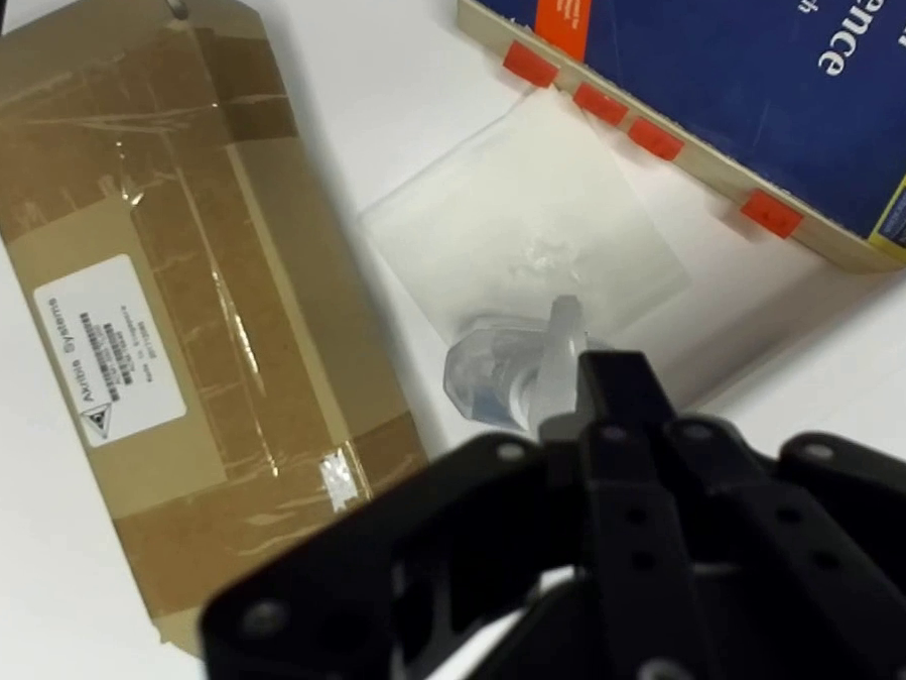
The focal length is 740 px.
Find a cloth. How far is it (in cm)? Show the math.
Location: (510, 217)
Opposite edges: (427, 318), (626, 179)
Size in pixels = sqrt((626 - 427)^2 + (318 - 179)^2) = 243 px
Real size ≈ 12.5 cm
Depth = focal length * real size / size in pixels = 740 * 12.5 / 243 = 38.1 cm
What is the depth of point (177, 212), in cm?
31.8
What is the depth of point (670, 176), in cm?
38.1
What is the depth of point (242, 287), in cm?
31.8
